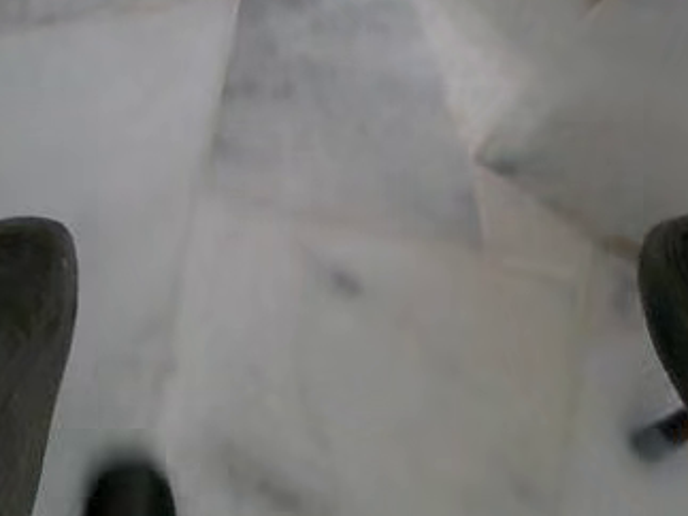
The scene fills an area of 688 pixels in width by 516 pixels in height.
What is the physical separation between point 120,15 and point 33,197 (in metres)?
0.177

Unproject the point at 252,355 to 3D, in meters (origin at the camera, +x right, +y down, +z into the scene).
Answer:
(-0.074, 0.076, 0.693)

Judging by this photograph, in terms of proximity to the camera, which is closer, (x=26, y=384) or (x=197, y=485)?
(x=26, y=384)

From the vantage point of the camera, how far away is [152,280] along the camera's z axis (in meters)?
0.691

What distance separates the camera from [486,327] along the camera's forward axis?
0.725 meters

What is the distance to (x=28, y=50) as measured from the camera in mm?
714

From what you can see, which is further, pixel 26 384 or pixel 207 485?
pixel 207 485

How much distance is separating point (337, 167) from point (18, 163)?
268 mm

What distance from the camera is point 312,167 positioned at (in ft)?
2.382

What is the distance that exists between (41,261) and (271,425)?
2.026 ft

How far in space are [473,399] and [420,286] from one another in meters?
0.097

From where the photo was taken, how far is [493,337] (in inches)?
28.54

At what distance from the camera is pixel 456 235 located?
73.4 cm

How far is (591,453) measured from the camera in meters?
0.723

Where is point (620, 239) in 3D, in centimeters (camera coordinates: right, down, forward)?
(22.7, -1.7, 75.5)

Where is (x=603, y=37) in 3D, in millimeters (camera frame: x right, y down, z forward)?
(228, -197, 788)

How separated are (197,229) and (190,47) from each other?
0.160 metres

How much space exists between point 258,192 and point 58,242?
626 millimetres

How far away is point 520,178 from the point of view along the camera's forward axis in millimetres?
750

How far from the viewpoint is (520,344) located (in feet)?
2.386
